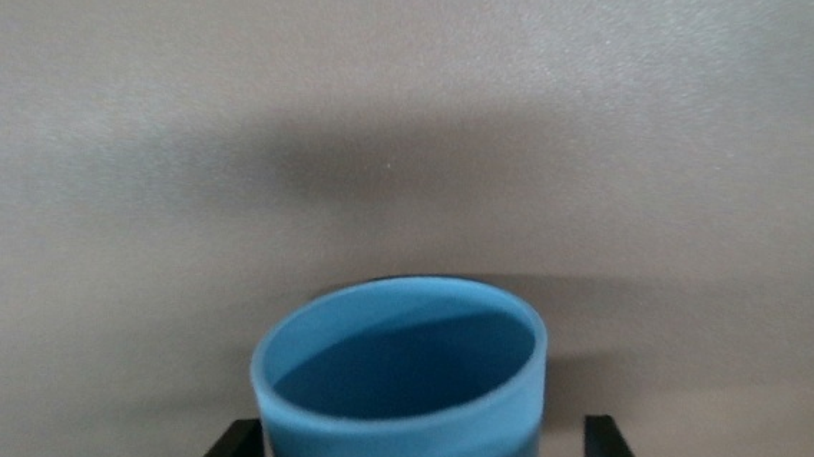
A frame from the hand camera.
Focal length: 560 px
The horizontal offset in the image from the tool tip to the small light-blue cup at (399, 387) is 1 cm to the left.
